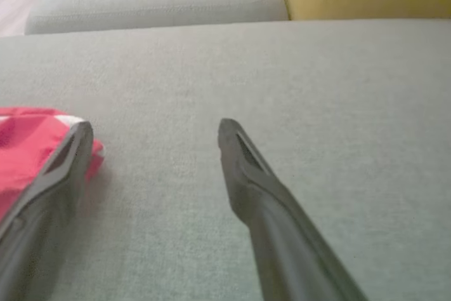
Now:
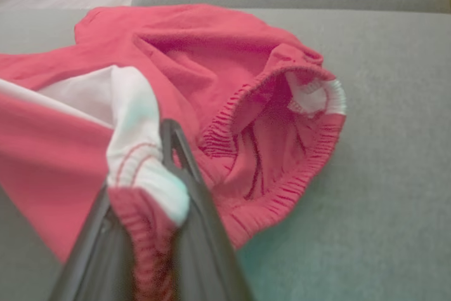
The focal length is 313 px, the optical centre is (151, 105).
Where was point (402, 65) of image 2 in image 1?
[235, 71]
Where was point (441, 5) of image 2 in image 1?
[278, 9]
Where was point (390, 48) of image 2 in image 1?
[229, 59]
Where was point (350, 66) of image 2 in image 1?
[201, 77]
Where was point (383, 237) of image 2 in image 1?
[219, 197]
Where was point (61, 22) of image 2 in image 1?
out of view
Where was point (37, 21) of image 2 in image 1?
out of view
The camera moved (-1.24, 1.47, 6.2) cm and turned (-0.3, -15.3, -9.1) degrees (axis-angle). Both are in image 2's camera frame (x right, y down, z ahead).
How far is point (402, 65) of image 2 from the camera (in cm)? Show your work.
In image 1: (235, 71)
Lens distortion: too large to triangulate
Depth by eye: about 22.9 cm
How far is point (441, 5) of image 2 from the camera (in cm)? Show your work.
In image 1: (278, 9)
Lens distortion: too large to triangulate
Depth by eye: about 45.0 cm
